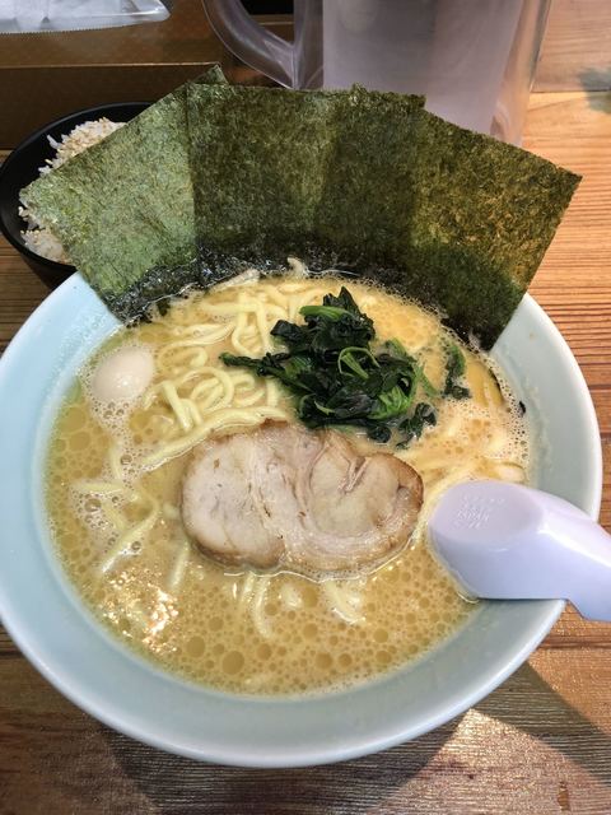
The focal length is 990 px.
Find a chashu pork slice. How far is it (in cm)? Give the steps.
Location: (297, 501)
Endpoints: (182, 493), (419, 508)
Size in pixels = √((419 − 182)² + (508 − 493)²) = 237 px
Actual size ≈ 7.8 cm
Depth = focal length × actual size ÷ size in pixels = 990 × 7.8 ÷ 237 = 32.6 cm
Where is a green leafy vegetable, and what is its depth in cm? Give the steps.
Location: (351, 373)
Endpoints: (222, 355), (463, 396)
Size in pixels = √((463 − 222)² + (396 − 355)²) = 244 px
Actual size ≈ 9.1 cm
Depth = focal length × actual size ÷ size in pixels = 990 × 9.1 ÷ 244 = 36.9 cm
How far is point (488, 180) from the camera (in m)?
0.349
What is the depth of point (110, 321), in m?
0.382
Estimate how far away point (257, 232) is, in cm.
39.9
